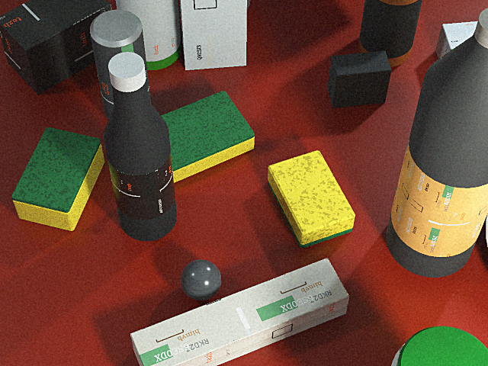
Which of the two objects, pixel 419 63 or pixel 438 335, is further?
pixel 419 63

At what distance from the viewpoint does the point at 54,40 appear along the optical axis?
1014 mm

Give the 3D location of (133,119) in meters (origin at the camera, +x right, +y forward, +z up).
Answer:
(-0.097, 0.805, 0.056)

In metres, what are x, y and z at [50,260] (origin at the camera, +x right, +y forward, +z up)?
(-0.195, 0.929, -0.078)

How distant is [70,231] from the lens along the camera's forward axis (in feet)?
3.12

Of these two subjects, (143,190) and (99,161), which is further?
(99,161)

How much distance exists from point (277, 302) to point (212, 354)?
0.255 feet

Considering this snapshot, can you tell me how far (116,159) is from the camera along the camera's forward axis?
2.751ft

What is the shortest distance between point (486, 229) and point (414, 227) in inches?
4.05

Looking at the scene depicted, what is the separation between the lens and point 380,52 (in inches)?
40.25

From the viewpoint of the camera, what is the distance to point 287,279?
0.88 meters

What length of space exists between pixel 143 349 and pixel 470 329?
0.31 m

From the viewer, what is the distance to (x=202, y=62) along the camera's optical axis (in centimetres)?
107.0

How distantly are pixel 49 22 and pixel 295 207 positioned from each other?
1.135ft

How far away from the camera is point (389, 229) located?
0.93 m

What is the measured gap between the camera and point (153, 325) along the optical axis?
84.8 centimetres

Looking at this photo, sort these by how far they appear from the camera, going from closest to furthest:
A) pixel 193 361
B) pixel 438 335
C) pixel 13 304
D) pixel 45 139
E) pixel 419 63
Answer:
1. pixel 438 335
2. pixel 193 361
3. pixel 13 304
4. pixel 45 139
5. pixel 419 63

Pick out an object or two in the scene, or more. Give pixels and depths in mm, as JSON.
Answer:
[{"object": "ball", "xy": [200, 280], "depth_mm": 874}]
